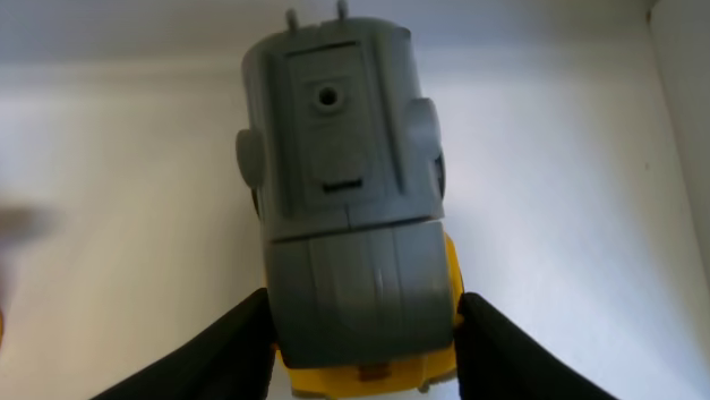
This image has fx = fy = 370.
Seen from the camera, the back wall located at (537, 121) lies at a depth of 16 centimetres.
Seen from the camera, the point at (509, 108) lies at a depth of 16 centimetres.
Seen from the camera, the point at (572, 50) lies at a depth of 17 centimetres.
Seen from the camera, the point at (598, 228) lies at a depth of 14 centimetres.
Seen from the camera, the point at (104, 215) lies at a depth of 15 centimetres.
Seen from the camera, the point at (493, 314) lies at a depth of 9 centimetres.
